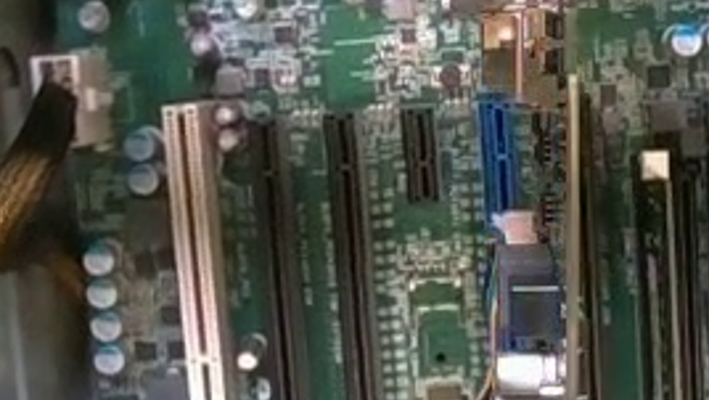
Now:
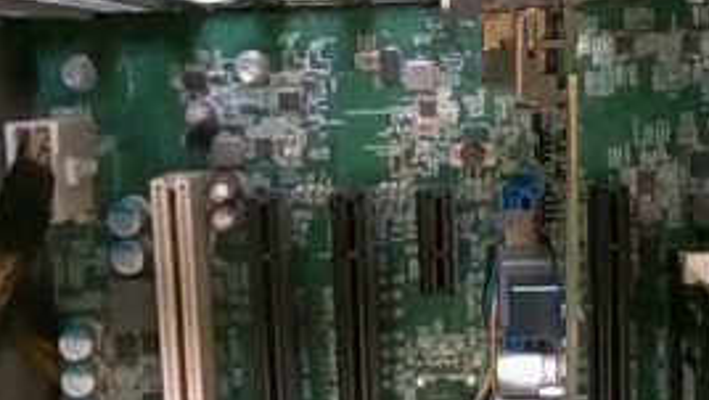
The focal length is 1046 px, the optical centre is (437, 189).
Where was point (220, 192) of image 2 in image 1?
[225, 115]
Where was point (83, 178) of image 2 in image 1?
[101, 107]
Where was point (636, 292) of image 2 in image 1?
[603, 196]
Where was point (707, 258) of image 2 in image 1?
[662, 155]
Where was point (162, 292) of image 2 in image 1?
[176, 209]
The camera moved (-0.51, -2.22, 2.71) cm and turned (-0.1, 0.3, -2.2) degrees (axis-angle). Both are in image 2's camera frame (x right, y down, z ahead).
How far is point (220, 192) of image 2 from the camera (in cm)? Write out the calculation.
Match in image 1: (225, 115)
Lens distortion: small
With the camera's turn undone = (225, 115) rotated by (0.1, -0.3, 2.2) degrees = (222, 105)
Parallax in y = 105 − 192 = -87 px
Pixels from centre = 105 − 189 = -84 px
Depth = (focal length × move down − pixels from centre × move ahead) / parallax = (1046 × (-2.22) − (-84) × 2.71) / (-87) = (-2322.12 − (-227.64)) / (-87) = -2094.48 / (-87) = 24.1 cm
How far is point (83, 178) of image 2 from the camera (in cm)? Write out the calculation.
Match in image 1: (101, 107)
Lens distortion: small
With the camera's turn undone = (101, 107) rotated by (0.1, -0.3, 2.2) degrees = (98, 92)
Parallax in y = 92 − 178 = -86 px
Pixels from centre = 92 − 189 = -97 px
Depth = (focal length × move down − pixels from centre × move ahead) / parallax = (1046 × (-2.22) − (-97) × 2.71) / (-86) = (-2322.12 − (-262.87)) / (-86) = -2059.25 / (-86) = 23.9 cm
